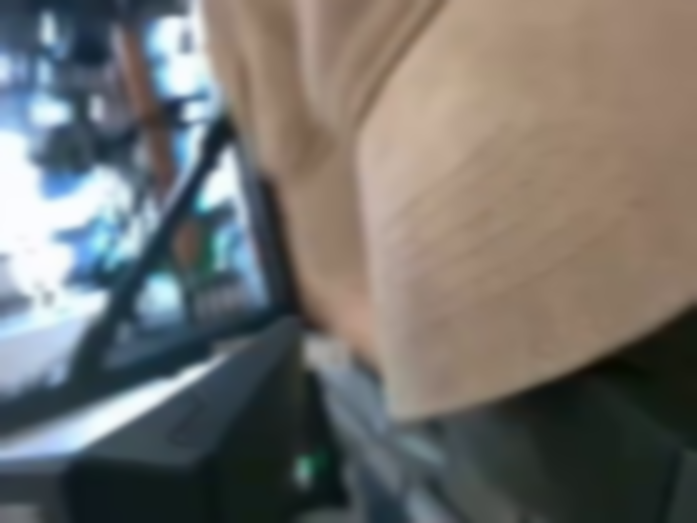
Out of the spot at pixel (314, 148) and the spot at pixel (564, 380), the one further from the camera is the spot at pixel (314, 148).
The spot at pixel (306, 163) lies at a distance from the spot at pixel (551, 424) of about 0.269 metres.
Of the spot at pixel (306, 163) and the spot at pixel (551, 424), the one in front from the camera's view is the spot at pixel (551, 424).
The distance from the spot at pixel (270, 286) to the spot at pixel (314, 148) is 0.296 metres.
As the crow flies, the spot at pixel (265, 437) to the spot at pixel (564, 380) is 0.047 metres.
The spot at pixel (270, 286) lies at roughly 0.593 metres from the camera.
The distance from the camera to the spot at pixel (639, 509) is 0.065 metres.
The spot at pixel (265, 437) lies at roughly 0.075 metres from the camera.
